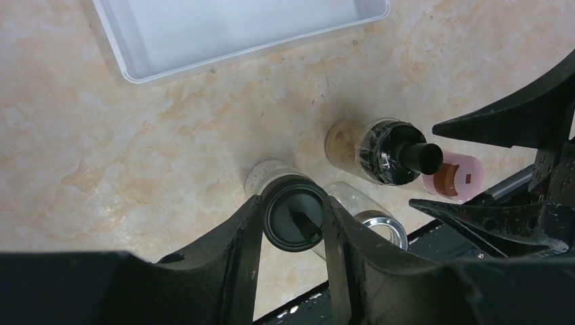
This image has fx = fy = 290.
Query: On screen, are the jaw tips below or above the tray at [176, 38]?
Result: below
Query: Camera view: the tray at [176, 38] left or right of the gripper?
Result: left
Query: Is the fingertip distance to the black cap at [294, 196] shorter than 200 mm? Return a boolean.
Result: true
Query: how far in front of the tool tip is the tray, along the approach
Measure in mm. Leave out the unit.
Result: 201
